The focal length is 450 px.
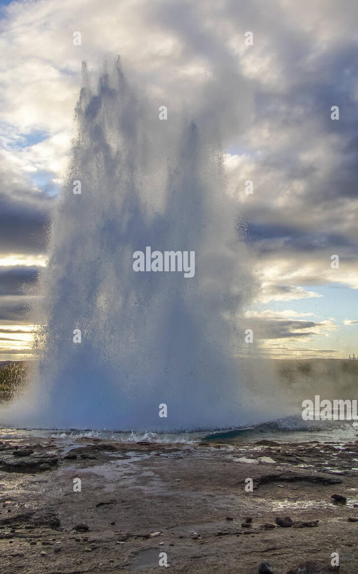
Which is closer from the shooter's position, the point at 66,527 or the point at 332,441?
the point at 66,527

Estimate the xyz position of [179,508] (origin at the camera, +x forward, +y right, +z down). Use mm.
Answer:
(7085, 5, 3523)

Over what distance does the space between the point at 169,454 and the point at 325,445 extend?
5.39 metres

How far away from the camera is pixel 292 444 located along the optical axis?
14.3m

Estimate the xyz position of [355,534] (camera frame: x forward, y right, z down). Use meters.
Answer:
(5.82, 2.26, 3.19)

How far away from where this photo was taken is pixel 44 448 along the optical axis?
12.1 m

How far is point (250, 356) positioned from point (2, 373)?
160ft

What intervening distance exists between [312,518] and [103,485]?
3.86 metres

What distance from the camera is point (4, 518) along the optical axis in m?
6.37

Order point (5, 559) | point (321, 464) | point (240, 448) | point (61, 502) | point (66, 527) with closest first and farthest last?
1. point (5, 559)
2. point (66, 527)
3. point (61, 502)
4. point (321, 464)
5. point (240, 448)

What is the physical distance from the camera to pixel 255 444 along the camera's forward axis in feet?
46.5

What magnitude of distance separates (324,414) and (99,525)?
2130cm

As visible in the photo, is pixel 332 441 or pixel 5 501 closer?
pixel 5 501

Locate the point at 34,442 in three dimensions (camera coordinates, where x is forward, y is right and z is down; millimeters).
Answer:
(13098, -4295, 4631)

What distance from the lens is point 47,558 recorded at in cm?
497

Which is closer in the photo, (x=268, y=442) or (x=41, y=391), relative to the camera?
(x=268, y=442)

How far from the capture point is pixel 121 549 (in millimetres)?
5320

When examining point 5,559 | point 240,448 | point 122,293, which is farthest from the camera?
point 122,293

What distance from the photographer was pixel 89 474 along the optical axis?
9.31m

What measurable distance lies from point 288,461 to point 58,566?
787 centimetres

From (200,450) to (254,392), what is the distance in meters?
8.86

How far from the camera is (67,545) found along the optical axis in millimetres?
5383

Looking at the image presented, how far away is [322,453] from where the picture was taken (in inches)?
500
